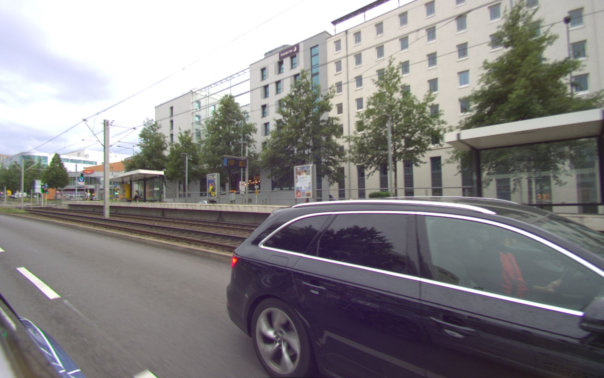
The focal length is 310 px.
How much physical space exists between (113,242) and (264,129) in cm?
3984

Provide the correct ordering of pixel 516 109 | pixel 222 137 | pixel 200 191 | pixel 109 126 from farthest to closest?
pixel 200 191 → pixel 222 137 → pixel 109 126 → pixel 516 109

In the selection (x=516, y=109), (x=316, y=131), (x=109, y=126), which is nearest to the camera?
(x=516, y=109)

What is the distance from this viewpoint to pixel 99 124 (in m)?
24.3

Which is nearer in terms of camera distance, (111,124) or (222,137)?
(111,124)

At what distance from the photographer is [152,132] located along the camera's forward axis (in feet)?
197

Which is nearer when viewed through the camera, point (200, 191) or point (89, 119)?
point (89, 119)

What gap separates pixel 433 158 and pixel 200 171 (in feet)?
115

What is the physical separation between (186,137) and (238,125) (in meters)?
12.2

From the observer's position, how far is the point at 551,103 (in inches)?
726

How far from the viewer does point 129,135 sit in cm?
2595

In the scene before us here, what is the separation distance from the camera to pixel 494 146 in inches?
460

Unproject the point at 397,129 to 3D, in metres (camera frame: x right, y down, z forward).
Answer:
(8.98, -5.11, 28.26)

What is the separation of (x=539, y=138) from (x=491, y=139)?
1.48 metres

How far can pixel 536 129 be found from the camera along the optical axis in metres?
9.36

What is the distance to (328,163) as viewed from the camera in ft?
112

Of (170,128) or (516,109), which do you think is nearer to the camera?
(516,109)

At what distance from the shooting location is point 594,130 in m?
9.60

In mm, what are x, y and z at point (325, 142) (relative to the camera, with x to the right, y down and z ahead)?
(3293, -5095, 36487)

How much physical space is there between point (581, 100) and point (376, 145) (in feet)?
41.7

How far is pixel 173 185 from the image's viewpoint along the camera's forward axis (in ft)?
226

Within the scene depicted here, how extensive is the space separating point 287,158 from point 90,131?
53.3 feet

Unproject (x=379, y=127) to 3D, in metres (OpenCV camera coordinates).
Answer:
(7.79, -5.55, 29.78)
